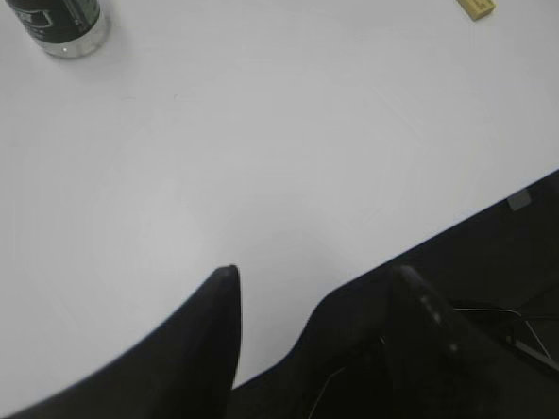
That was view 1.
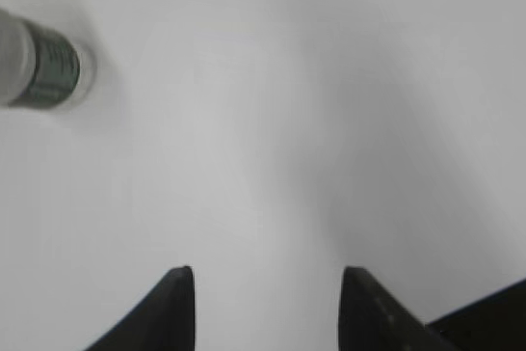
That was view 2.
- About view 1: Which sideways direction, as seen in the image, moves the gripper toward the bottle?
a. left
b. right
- a. left
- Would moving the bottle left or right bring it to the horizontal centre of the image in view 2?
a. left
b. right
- b. right
